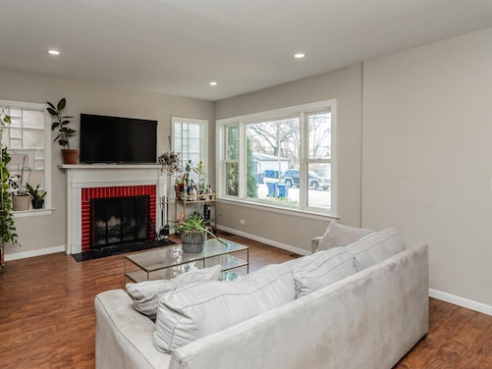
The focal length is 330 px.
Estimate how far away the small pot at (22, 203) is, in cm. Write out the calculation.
Edge pixels: (12, 202), (30, 202)
True span ~ 25.2 cm
Apparent span = 30 - 12 = 18 px
Distance from the camera = focal length * true span / apparent span = 330 * 25.2 / 18 = 462.0 cm
